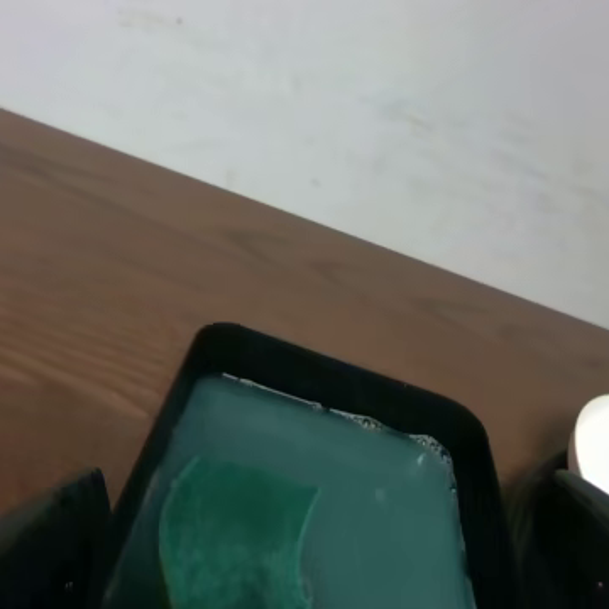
Operator: Up-down offset from the TCP line to the sponge @ (229, 542), per the wrist camera?
Robot: down by 12.7 cm
Operator: How much left-right adjustment before the fingers are lined up with the sponge @ (229, 542)?
Robot: left by 4.1 cm
Operator: Forward gap along the gripper's axis between gripper tips and the sponge @ (229, 542)?
Robot: 10.0 cm
